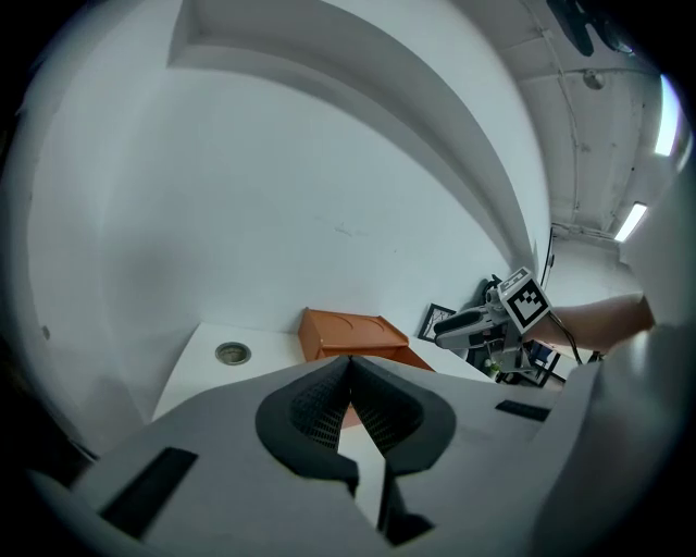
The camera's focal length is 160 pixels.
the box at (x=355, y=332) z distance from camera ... 40 cm
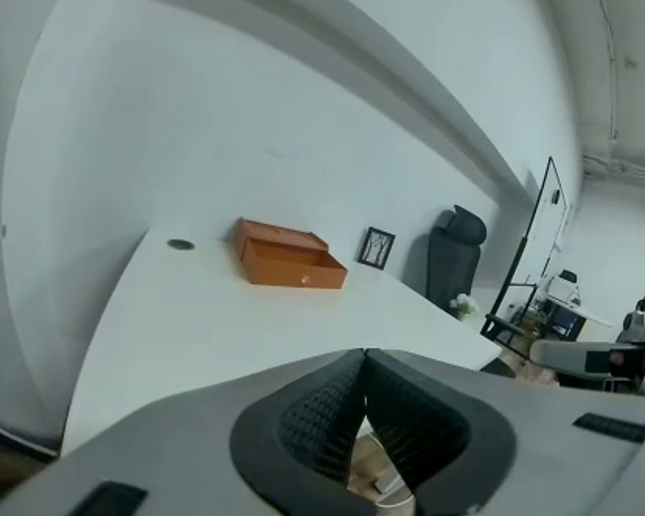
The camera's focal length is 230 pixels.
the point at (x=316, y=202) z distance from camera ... 83 cm
